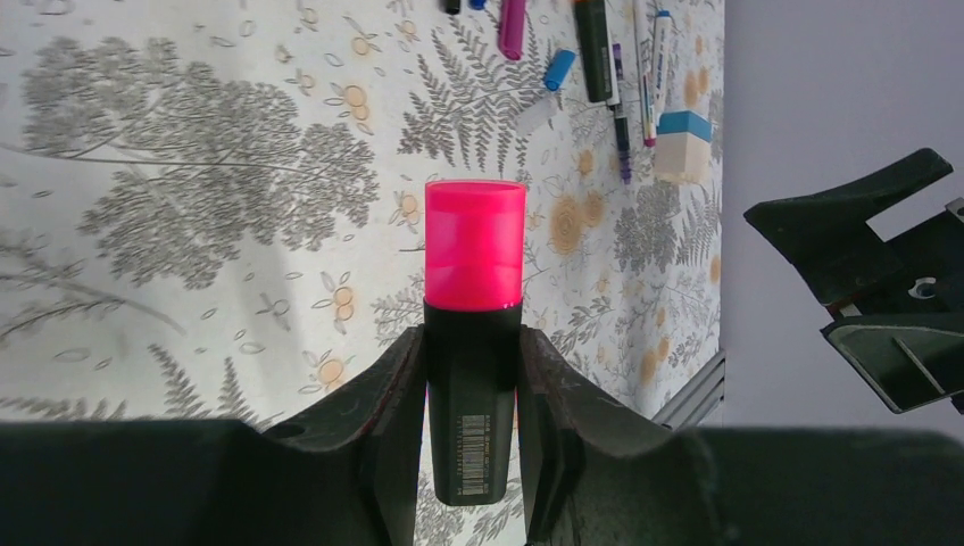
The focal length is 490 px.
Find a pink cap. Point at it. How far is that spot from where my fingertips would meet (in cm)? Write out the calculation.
Where the fingertips would meet: at (477, 339), depth ≈ 14.9 cm
Pink cap: at (473, 207), depth ≈ 12.1 cm
Forward = object depth − fingertip depth = 12.1 − 14.9 = -2.8 cm
Right of the fingertips ≈ -0.1 cm
Down from the fingertips ≈ -3.6 cm
Distance = √(forward² + right² + down²) = √((-2.8)² + (-0.1)² + (-3.6)²) = 4.6 cm
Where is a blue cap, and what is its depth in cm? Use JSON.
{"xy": [564, 59], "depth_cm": 34.2}
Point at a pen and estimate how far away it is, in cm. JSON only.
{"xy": [617, 50], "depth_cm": 39.5}
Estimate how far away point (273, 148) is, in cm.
20.7
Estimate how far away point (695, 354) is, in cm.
62.1
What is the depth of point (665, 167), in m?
0.473
